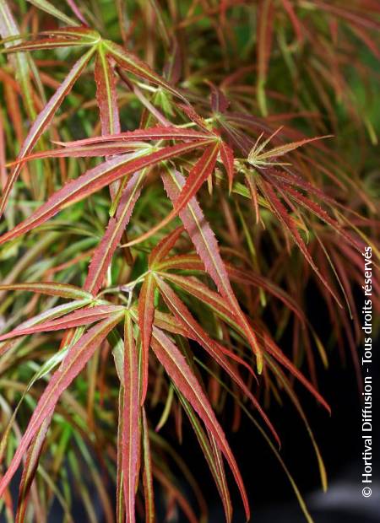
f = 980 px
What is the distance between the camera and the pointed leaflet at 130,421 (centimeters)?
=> Approximately 33.3 cm.
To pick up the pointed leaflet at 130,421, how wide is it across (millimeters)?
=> About 5 mm.
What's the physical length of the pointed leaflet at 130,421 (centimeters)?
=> Maybe 7.0 cm.
